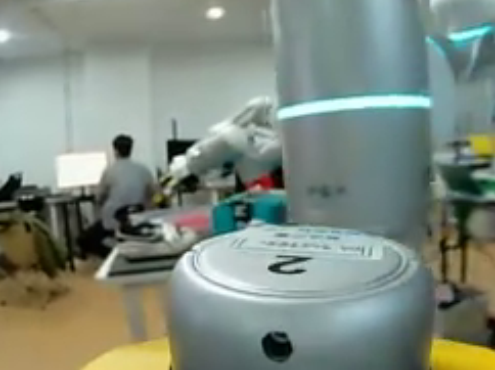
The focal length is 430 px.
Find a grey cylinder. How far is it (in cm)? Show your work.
Pixel: (346, 3)
Edge pixels: (280, 92), (429, 85)
Apparent size = √((429 − 280)² + (92 − 85)²) = 149 px
True size ≈ 8.9 cm
Depth = focal length × true size / apparent size = 430 × 8.9 / 149 = 25.7 cm
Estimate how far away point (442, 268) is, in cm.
242.6
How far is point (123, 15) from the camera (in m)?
3.891
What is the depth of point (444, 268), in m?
2.423
